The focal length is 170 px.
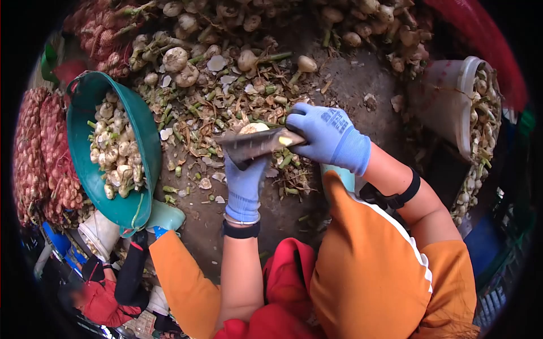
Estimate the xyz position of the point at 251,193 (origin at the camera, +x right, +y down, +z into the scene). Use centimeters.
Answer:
(-3.7, 3.4, 25.6)

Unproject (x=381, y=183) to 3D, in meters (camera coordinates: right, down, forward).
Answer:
(0.163, 0.018, 0.235)

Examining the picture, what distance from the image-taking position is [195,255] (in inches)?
28.96

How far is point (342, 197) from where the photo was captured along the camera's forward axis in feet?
0.851

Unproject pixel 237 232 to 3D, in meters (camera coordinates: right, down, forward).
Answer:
(-0.067, 0.103, 0.277)

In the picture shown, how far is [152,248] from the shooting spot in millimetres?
442

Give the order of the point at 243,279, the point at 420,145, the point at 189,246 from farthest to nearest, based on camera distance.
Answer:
the point at 189,246, the point at 420,145, the point at 243,279

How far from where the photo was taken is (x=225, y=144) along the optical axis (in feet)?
0.624

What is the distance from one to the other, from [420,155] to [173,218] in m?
0.897

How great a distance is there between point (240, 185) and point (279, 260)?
219 mm

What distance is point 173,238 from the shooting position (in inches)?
18.42

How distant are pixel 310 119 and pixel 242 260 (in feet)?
0.842

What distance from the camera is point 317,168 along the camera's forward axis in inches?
20.13

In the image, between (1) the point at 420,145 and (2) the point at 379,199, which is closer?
(2) the point at 379,199

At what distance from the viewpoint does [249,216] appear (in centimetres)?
26.6

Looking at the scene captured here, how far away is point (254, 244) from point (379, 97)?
47.3 cm

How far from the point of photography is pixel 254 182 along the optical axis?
252mm

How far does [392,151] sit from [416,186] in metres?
0.271

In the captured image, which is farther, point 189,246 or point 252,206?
point 189,246

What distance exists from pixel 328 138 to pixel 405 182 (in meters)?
0.149

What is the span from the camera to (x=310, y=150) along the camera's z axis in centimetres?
25.7

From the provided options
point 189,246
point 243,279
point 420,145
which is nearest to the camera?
point 243,279
